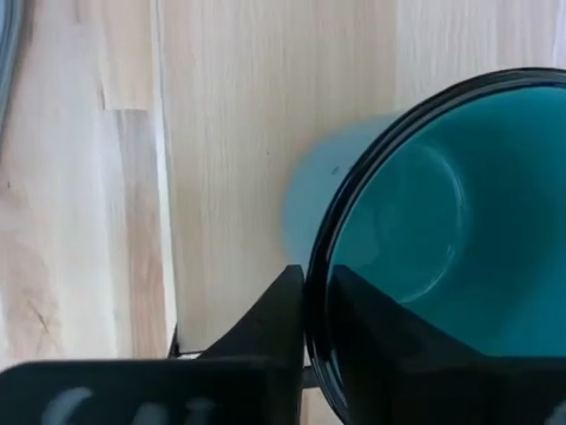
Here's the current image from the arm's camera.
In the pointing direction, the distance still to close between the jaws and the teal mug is 6.1 centimeters.
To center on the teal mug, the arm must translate right.
